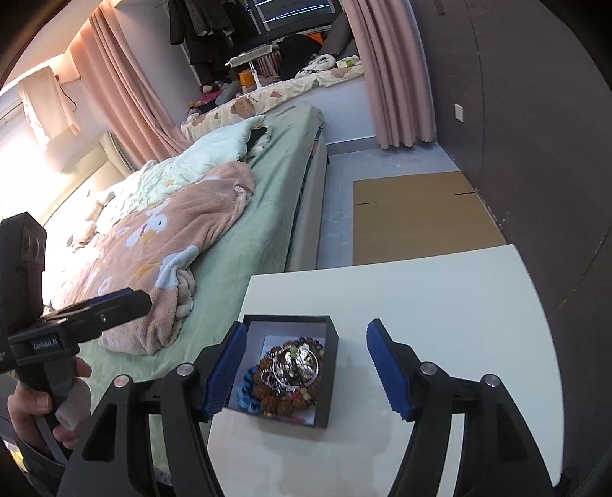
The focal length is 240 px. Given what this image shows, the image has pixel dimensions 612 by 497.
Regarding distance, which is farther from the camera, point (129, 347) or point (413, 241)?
point (413, 241)

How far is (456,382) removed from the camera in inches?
2.59

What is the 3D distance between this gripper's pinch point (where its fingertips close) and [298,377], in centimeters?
13.9

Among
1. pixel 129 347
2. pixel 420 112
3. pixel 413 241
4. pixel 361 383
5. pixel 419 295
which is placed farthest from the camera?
pixel 420 112

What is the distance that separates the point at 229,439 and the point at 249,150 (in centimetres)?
89.8

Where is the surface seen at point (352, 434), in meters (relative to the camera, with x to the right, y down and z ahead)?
(0.050, 0.183, 0.197)

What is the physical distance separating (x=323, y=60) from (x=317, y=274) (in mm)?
1762

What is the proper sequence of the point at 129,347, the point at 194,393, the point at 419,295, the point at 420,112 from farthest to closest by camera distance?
1. the point at 420,112
2. the point at 129,347
3. the point at 419,295
4. the point at 194,393

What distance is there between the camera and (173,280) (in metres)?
0.389

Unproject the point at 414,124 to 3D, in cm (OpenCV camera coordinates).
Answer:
(73.9, -93.3, 127.7)

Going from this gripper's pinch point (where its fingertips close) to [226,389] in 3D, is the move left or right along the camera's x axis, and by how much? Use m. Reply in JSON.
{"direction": "left", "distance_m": 0.031}

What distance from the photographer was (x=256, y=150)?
0.827 m

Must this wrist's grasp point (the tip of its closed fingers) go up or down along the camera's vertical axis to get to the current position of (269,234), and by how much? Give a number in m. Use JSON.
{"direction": "up", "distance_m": 0.096}

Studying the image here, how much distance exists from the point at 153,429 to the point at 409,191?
4.450 ft

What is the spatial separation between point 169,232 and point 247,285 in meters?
0.251

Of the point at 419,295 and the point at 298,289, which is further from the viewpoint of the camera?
the point at 298,289

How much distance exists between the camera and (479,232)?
2.660 ft

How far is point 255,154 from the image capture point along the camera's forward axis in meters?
0.817

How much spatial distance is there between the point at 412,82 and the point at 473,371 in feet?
5.244

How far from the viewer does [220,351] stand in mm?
86

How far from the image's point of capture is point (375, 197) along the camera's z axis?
1178mm

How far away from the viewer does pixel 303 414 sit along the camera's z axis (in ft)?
0.696

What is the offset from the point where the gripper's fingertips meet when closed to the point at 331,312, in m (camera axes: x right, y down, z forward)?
(0.033, 0.032, 0.178)

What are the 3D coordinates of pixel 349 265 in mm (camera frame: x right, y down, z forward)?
(177, 15, 936)

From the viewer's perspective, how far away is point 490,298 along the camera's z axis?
233 mm

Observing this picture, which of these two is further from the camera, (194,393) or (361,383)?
(361,383)

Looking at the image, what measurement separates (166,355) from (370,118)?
68.89 inches
